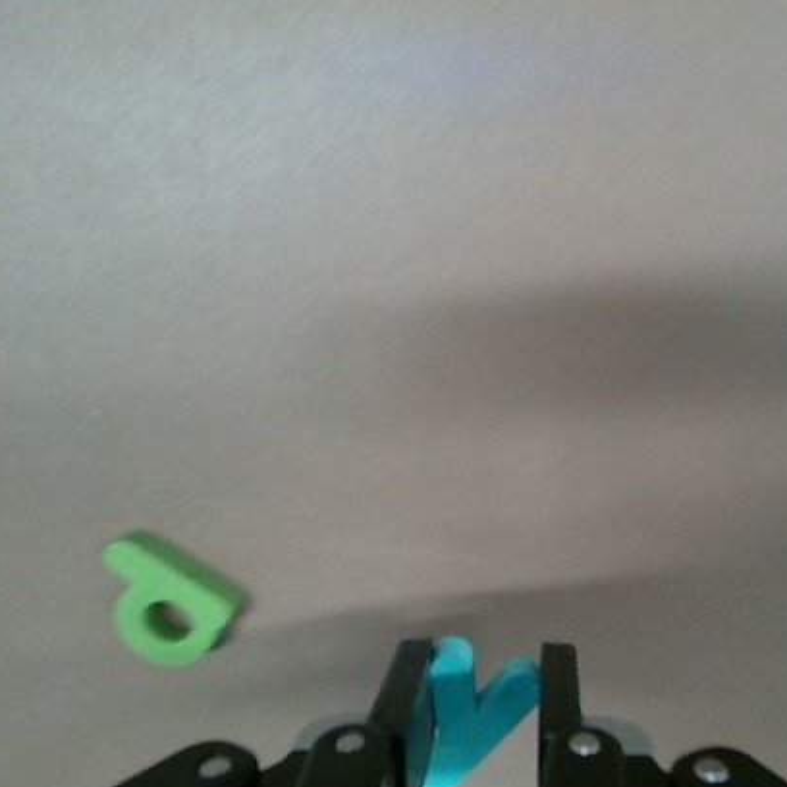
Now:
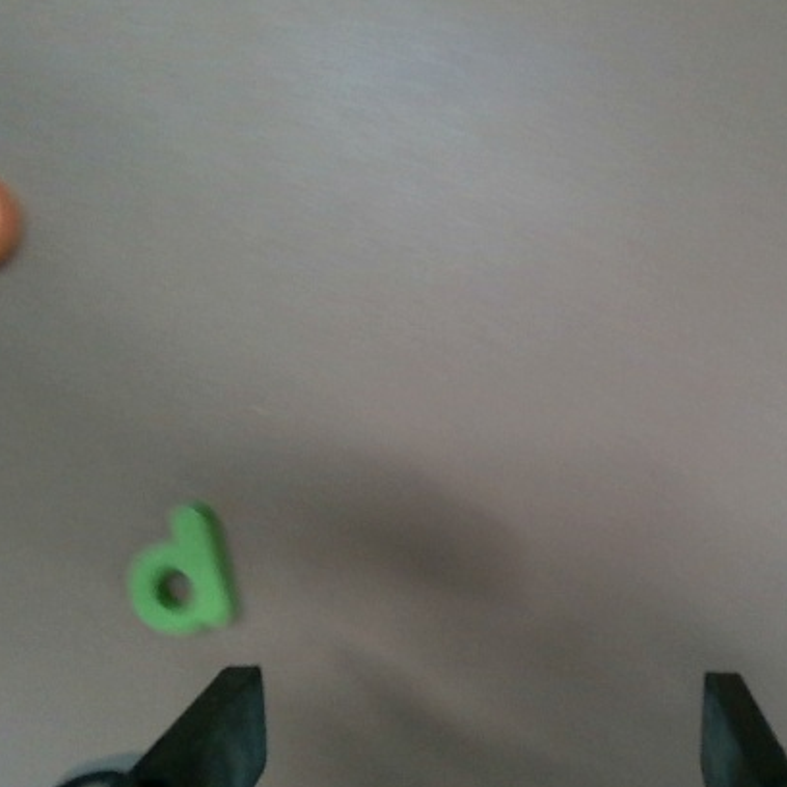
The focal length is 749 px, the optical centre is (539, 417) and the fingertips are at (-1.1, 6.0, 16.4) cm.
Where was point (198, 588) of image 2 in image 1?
[189, 606]
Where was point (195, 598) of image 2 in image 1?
[193, 617]
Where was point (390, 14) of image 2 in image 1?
out of view
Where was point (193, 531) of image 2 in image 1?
[136, 559]
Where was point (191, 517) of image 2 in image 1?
[124, 549]
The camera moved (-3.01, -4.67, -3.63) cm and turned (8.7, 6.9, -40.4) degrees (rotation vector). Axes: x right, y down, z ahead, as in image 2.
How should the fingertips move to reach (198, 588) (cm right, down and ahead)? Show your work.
Match in image 1: (189, 606)
Lens distortion: small
Without the rotation = (189, 606) rotated by (-8.7, -6.9, 40.4) degrees = (-17, 403)
Shift in x = -17 - 198 = -215 px
Pixels from centre = -17 - 539 = -556 px
Depth = (focal length · move right - pixels from centre · move ahead) / shift = (749 · (-3.01) - (-556) · (-3.63)) / (-215) = (-2254.49 - 2018.28) / (-215) = -4272.77 / (-215) = 19.9 cm
Right of the camera = (x - centre x) · depth / focal length = (198 - 539) · 19.9 / 749 = -9.1 cm
Down from the camera = (y - centre y) · depth / focal length = (588 - 417) · 19.9 / 749 = 4.5 cm
From the fingertips = (right, down, depth) - fingertips = (-9.1, 4.5, 19.9) - (-1.1, 6.0, 16.4) = (-8.0, -1.5, 3.5) cm
Is that point where the fingertips would close? no
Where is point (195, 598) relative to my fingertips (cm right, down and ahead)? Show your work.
Match in image 1: (193, 617)
Lens distortion: small
Without the rotation = (193, 617) rotated by (-8.7, -6.9, 40.4) degrees = (-22, 415)
Shift in x = -22 - 195 = -217 px
Pixels from centre = -22 - 539 = -561 px
Depth = (focal length · move right - pixels from centre · move ahead) / shift = (749 · (-3.01) - (-561) · (-3.63)) / (-217) = (-2254.49 - 2036.43) / (-217) = -4290.92 / (-217) = 19.8 cm
Right of the camera = (x - centre x) · depth / focal length = (195 - 539) · 19.8 / 749 = -9.1 cm
Down from the camera = (y - centre y) · depth / focal length = (598 - 417) · 19.8 / 749 = 4.8 cm
From the fingertips = (right, down, depth) - fingertips = (-9.1, 4.8, 19.8) - (-1.1, 6.0, 16.4) = (-8.0, -1.2, 3.4) cm
Is that point where the fingertips would close? no
